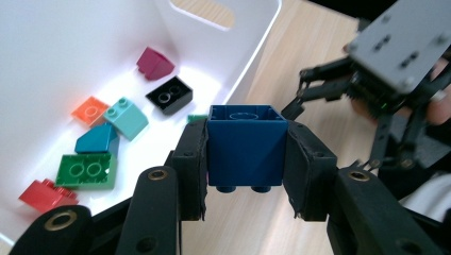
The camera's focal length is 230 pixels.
Splitting the picture with one vertical line so the maroon brick at (155, 63) and the green brick at (87, 170) land on different sides, which side gets the green brick at (87, 170): right or left?
A. left B. right

A. left

To push the dark blue brick at (246, 152) away from the light turquoise brick at (127, 115), should I put my hand on the right or left side of the dark blue brick at (246, 152), as seen from the camera?
A. right B. left

B. left

Is the black brick at (170, 95)'s pixel column index in the image lower than the red brick at (45, 193)'s?
A. no B. yes

A. no

Suppose both were swapped for identical balls at the same spots. Which ball would appear larger, the teal brick at (96, 140) or the dark blue brick at (246, 152)?
A. the dark blue brick B. the teal brick

A. the dark blue brick

If the black brick at (170, 95) slides right in the image, does the sideways gap between it and the green brick at (87, 170) get smaller?
A. yes B. no

B. no

Swinging the camera right or left: which one points it more away from the maroon brick at (155, 63)?
A. left B. right

B. right

